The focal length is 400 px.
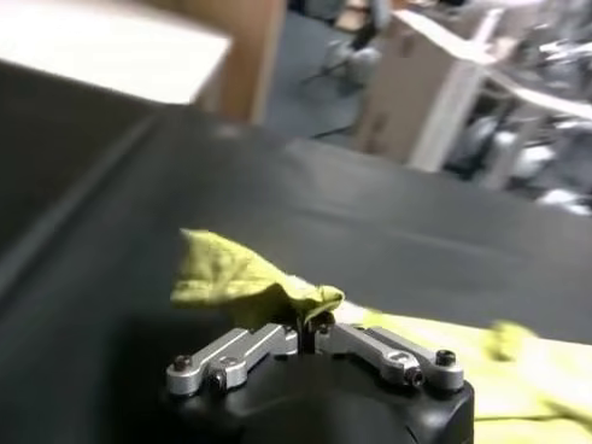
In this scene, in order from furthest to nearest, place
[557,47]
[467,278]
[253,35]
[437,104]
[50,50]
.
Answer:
1. [557,47]
2. [437,104]
3. [253,35]
4. [50,50]
5. [467,278]

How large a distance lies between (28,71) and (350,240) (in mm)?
542

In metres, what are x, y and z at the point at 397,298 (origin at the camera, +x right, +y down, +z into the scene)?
(0.105, 0.079, 0.412)

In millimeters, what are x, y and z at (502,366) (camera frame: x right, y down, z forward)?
(176, 123, 341)

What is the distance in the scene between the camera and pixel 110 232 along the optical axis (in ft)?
1.239

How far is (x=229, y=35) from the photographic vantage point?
1.075 m

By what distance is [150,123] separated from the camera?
0.557 metres

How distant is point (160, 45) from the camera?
0.858 metres

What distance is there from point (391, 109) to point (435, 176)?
96.8cm

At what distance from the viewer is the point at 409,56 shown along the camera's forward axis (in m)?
1.435

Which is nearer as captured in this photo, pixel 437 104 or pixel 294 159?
pixel 294 159

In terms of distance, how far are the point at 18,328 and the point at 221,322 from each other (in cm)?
14.8

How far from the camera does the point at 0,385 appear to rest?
0.249 m

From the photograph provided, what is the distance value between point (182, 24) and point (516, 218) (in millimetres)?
913

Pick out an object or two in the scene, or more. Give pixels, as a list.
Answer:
- shirt (230, 278)

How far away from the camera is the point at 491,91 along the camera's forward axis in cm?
376.3

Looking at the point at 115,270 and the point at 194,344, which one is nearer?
the point at 194,344

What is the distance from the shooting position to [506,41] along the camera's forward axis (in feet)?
5.718
